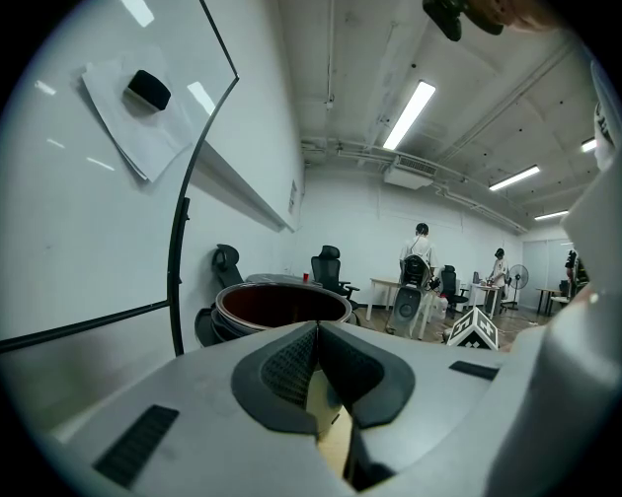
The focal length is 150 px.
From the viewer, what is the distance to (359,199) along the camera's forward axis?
122.16 inches

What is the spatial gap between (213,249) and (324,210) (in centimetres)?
252.4

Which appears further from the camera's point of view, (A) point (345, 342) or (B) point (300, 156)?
(B) point (300, 156)

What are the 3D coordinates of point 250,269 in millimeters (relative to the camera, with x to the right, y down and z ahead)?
(-653, 228, 1534)

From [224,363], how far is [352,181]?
11.759ft

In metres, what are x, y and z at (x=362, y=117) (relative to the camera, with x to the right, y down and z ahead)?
(0.784, -2.018, 1.795)

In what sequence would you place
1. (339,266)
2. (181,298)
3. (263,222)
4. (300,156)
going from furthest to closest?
(300,156) → (339,266) → (263,222) → (181,298)

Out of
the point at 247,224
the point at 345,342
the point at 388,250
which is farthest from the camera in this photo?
the point at 388,250

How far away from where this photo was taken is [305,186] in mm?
3162

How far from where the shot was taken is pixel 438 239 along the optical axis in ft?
9.680

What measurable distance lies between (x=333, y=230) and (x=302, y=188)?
111.3 centimetres

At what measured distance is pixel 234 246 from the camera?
3.903ft

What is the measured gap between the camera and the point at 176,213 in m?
0.342

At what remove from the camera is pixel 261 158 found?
43.34 inches

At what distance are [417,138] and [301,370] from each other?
341.1cm

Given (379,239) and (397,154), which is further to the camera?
(379,239)

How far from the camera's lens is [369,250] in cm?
302.6

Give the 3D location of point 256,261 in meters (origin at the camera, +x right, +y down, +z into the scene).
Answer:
(-0.635, 0.154, 1.671)

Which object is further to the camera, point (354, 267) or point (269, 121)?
point (354, 267)

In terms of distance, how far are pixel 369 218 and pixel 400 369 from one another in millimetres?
3340

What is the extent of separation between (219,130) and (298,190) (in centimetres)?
227.9

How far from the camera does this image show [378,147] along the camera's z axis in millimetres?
2094

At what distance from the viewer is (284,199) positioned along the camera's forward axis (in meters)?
2.013
